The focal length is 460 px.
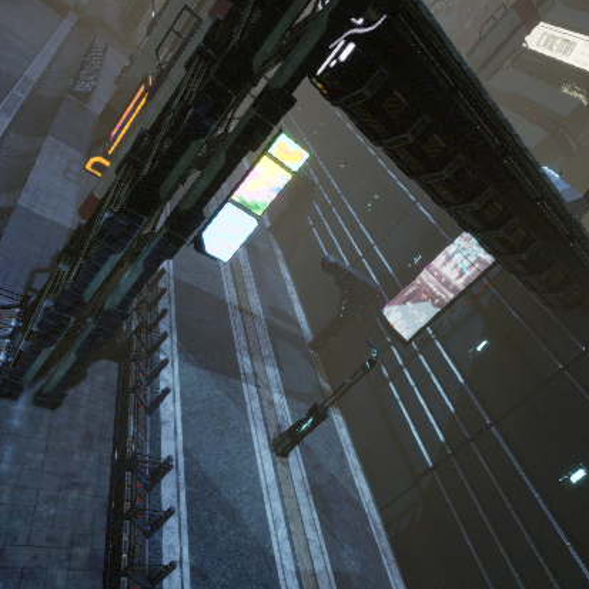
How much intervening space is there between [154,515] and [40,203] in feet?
42.6

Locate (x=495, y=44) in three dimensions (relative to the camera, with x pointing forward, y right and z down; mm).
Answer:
(28923, 13192, -16277)

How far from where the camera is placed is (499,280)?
694 inches

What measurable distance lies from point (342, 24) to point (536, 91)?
3507 cm

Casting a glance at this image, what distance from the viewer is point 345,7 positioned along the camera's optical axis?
793cm

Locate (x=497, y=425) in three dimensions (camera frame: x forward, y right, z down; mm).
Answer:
(15762, 7377, 4767)

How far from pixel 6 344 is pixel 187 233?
5.76 m

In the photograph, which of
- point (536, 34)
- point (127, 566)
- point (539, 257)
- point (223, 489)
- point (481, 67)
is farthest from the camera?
point (536, 34)

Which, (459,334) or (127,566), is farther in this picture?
(459,334)

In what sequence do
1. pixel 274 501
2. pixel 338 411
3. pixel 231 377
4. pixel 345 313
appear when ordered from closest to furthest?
pixel 274 501
pixel 231 377
pixel 338 411
pixel 345 313

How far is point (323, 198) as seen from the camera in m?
30.7

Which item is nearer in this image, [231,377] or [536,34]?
[231,377]

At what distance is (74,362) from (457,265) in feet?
49.6

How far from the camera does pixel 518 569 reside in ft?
43.4

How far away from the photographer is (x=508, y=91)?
124 ft

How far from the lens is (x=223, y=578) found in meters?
11.7

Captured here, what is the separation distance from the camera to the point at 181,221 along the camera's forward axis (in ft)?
32.0

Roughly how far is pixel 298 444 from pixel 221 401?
10.4 feet

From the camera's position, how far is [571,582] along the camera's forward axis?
11.9 meters

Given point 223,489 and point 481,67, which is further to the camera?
point 481,67

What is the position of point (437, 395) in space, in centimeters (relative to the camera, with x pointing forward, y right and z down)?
(1772, 577, 407)

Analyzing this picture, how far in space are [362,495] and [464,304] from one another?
29.2ft

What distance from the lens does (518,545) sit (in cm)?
1331
